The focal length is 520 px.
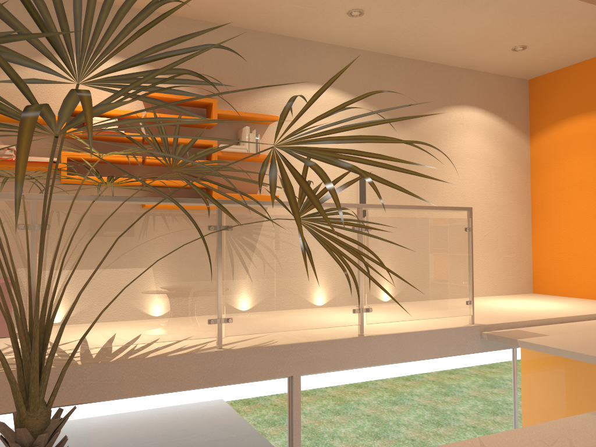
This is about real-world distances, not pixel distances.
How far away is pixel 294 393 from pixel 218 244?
105 centimetres

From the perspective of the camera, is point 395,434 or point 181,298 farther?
point 395,434

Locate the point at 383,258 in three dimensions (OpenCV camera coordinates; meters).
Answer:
(0.59, 0.25, 3.60)

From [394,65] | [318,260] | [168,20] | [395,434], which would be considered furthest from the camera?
[394,65]

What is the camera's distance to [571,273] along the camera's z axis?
5.76 meters

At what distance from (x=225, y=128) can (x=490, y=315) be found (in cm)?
284

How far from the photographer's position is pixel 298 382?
3.25m

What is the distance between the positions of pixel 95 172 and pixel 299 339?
1.64 metres

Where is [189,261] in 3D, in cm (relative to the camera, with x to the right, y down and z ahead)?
(-63, 22, 301)

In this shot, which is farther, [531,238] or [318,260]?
[531,238]

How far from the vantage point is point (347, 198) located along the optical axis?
5.15 metres

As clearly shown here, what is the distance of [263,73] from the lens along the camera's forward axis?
15.8 ft

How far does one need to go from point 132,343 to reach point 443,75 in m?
4.47

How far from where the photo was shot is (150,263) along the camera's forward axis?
9.57 feet

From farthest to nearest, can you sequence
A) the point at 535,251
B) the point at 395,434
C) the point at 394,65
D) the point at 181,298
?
the point at 535,251, the point at 394,65, the point at 395,434, the point at 181,298

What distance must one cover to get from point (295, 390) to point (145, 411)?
913 millimetres

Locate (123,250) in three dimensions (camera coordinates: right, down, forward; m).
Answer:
(-0.97, 0.15, 2.86)

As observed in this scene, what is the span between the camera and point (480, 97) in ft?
19.5

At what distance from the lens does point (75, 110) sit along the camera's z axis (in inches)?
154

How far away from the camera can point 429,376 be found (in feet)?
12.3

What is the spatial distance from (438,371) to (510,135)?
3516 mm

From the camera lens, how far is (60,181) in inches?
159

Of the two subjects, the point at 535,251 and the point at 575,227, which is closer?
the point at 575,227
